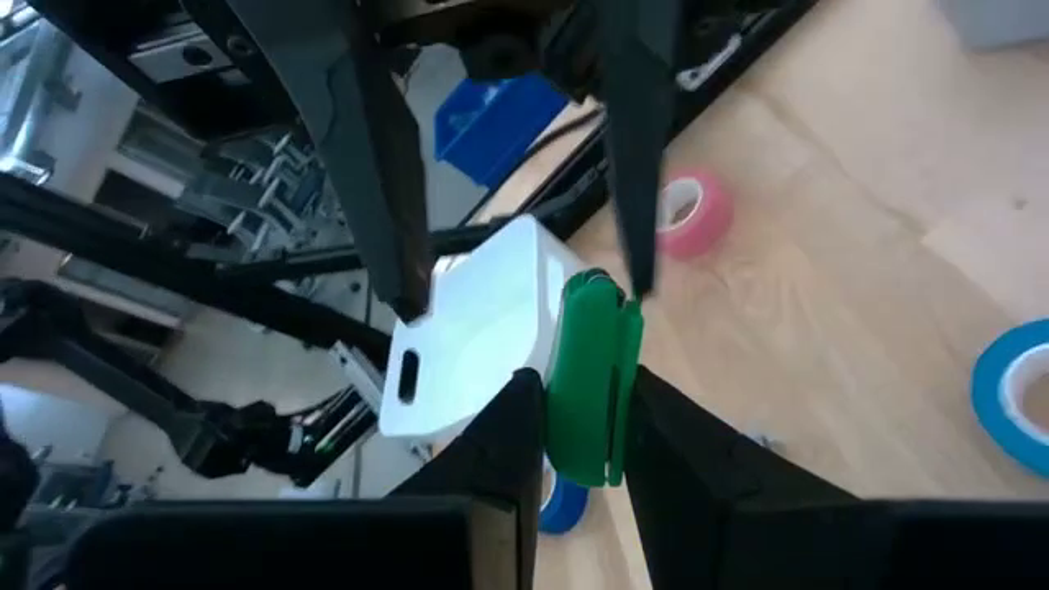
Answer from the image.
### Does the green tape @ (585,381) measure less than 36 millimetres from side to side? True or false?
true

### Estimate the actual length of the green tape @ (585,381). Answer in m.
0.04 metres

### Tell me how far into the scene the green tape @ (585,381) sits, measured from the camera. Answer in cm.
10 centimetres

